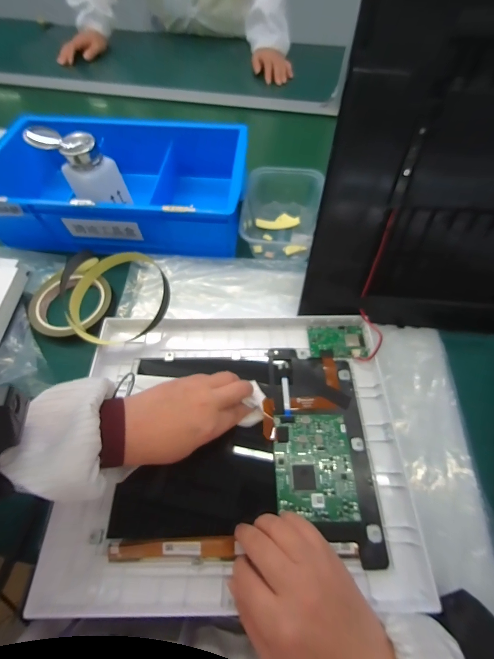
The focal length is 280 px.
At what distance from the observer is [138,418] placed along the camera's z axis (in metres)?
0.223

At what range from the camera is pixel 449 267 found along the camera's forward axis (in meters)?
0.299

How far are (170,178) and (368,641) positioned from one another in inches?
23.42

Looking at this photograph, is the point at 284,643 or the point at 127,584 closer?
the point at 284,643

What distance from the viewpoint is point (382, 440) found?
0.918ft

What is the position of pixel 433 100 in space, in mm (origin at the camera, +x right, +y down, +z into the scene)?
(139, -171, 209)

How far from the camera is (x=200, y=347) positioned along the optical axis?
1.085ft

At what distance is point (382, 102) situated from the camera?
208 millimetres

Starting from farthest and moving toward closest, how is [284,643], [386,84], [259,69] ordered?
1. [259,69]
2. [386,84]
3. [284,643]

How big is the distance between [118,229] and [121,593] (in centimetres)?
38.9

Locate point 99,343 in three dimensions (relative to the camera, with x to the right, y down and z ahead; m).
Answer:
(-0.167, 0.016, 0.317)

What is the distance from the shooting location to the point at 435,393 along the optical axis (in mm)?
304

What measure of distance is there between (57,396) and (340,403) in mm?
256

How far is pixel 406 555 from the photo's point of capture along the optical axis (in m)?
0.233

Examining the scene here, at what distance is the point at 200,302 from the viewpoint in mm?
364

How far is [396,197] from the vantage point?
25.4 centimetres

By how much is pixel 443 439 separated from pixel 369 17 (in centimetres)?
35.1

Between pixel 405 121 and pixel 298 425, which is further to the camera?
pixel 298 425

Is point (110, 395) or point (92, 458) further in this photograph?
point (110, 395)

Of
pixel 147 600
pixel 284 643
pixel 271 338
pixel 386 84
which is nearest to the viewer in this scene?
pixel 284 643

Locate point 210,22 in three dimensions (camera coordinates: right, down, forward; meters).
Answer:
(-0.111, -0.928, 0.845)

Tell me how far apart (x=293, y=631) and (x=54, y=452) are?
0.598 feet

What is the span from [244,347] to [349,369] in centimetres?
12.2
